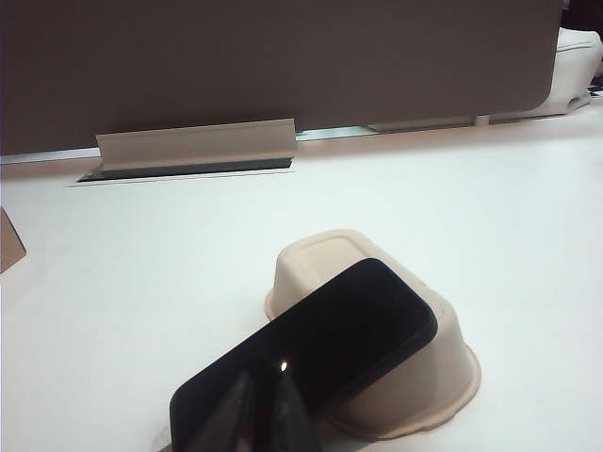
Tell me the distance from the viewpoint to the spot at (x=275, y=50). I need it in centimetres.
70.4 cm
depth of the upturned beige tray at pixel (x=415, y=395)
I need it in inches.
9.9 in
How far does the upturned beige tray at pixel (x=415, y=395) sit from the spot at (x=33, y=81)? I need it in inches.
33.8 in
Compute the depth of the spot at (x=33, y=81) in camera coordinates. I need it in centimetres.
78.7 cm
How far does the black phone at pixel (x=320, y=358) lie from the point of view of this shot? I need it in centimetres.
23.9 cm
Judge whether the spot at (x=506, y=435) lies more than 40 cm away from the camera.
Nope
